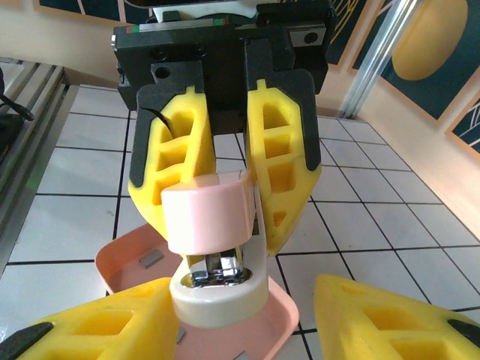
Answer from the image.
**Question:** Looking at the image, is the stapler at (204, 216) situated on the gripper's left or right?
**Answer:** left

